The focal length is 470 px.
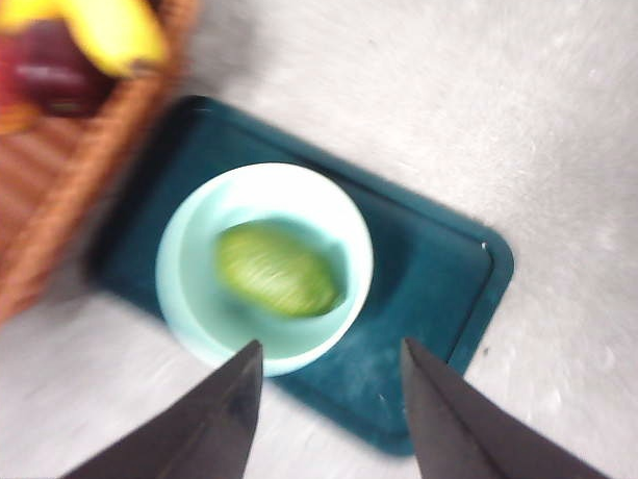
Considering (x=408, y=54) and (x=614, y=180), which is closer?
(x=614, y=180)

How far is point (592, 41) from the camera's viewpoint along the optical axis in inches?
12.73

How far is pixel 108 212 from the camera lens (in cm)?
34.9

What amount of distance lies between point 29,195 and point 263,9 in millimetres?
225

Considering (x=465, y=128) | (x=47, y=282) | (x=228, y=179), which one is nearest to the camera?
(x=228, y=179)

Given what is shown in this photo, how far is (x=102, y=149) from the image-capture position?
0.965ft

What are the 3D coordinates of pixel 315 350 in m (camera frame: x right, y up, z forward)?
(-0.002, -0.061, 0.258)

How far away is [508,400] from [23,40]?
38.5 centimetres

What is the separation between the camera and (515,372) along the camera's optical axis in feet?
0.970

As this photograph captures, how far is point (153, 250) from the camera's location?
13.42 inches

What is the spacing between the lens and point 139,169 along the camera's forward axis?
352 millimetres

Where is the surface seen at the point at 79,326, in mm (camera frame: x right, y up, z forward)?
(-172, -63, 343)

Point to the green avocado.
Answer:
(277, 269)

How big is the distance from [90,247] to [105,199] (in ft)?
0.122

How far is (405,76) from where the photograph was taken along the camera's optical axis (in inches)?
13.35

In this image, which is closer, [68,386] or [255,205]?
[255,205]

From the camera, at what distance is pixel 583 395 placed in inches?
11.33

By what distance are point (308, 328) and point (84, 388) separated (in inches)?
6.83
